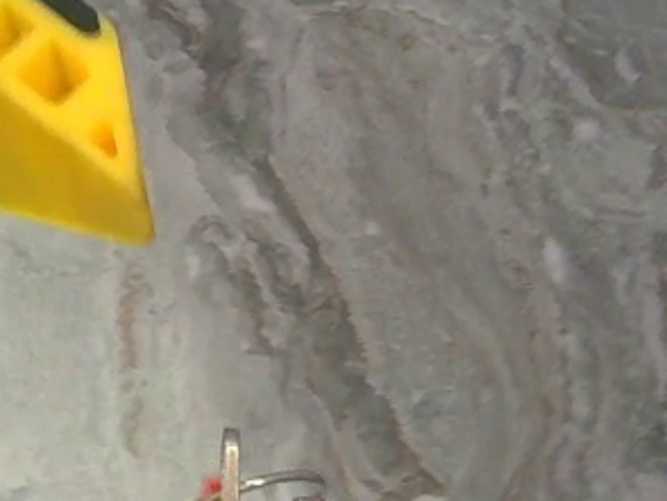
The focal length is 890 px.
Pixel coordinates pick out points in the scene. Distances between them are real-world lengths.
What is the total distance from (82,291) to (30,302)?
0.107 ft

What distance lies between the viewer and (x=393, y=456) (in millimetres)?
498

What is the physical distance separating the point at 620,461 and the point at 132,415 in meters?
0.270

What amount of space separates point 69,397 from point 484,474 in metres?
0.235

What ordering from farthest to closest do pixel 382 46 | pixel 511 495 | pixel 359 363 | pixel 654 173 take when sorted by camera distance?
pixel 382 46, pixel 654 173, pixel 359 363, pixel 511 495

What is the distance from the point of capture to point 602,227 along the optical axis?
589 mm

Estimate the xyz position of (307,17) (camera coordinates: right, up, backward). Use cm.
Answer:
(-2.1, 17.7, -67.0)

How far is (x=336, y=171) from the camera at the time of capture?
59.7cm

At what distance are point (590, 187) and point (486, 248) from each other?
8.8 centimetres

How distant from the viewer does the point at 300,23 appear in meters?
0.666

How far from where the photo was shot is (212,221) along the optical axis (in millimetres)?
568

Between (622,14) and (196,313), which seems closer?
(196,313)

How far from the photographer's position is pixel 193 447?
0.490 m

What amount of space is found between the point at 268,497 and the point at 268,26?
353 mm

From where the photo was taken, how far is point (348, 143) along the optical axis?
0.609 m

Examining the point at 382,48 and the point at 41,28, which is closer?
the point at 41,28

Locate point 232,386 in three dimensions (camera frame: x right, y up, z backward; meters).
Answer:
(-0.059, -0.078, -0.510)

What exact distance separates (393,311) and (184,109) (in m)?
0.207

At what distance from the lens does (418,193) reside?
0.592 meters

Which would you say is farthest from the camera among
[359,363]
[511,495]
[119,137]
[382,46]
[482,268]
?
[382,46]

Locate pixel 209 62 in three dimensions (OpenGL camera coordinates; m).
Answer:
(-0.091, 0.138, -0.639)

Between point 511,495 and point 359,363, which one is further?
point 359,363

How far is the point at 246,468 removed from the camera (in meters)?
0.487
